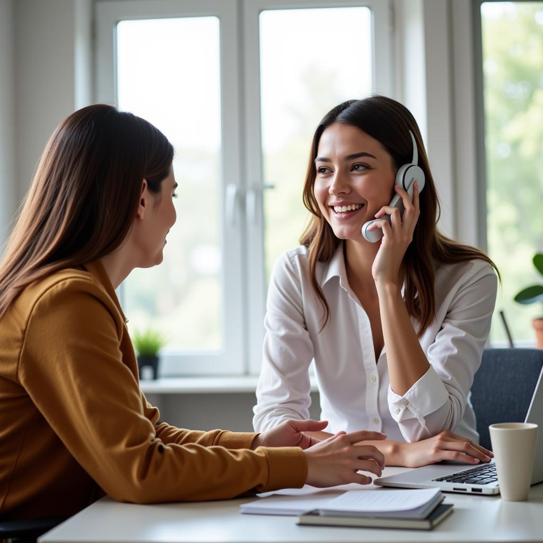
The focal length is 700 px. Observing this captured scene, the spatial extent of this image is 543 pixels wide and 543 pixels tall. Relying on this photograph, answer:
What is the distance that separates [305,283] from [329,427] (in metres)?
0.39

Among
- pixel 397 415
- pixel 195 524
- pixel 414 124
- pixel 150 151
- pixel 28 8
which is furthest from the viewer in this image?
pixel 28 8

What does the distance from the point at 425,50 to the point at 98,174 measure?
1.92 metres

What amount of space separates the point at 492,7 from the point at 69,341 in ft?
8.56

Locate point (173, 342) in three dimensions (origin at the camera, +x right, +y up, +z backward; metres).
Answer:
(-0.43, -0.31, -3.01)

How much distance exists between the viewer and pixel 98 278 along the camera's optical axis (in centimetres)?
118

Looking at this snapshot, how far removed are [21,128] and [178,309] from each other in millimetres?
989

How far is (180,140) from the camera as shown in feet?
9.82

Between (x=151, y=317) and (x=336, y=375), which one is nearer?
(x=336, y=375)

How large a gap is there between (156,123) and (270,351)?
157 centimetres

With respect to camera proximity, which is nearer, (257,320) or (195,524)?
(195,524)

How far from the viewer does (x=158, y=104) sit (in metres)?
3.01

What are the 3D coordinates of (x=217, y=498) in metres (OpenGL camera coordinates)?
(-0.08, -0.34, -1.05)

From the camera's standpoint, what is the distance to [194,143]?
2.99m

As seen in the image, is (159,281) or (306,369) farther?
(159,281)

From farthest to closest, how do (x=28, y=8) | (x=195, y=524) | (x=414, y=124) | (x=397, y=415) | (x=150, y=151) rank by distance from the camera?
(x=28, y=8) → (x=414, y=124) → (x=397, y=415) → (x=150, y=151) → (x=195, y=524)

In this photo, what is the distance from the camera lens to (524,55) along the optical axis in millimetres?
2971

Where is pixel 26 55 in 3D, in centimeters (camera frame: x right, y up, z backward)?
(-100, 88, -282)

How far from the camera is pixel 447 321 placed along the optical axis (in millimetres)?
1728

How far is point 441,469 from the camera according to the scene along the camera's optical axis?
1.31 metres

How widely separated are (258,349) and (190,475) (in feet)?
6.29

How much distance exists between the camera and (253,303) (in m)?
2.95

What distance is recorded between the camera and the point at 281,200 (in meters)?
2.98
